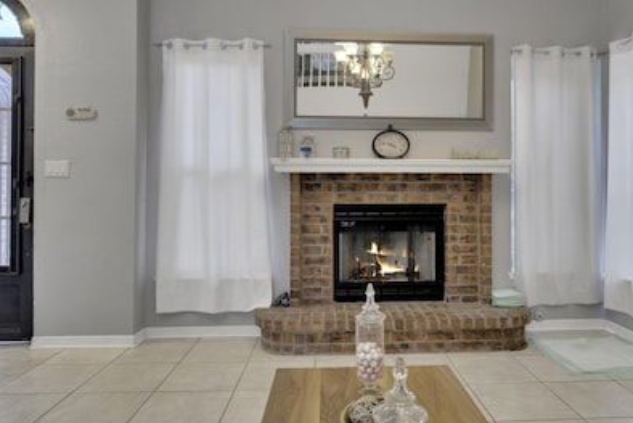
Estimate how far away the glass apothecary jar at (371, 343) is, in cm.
166.5
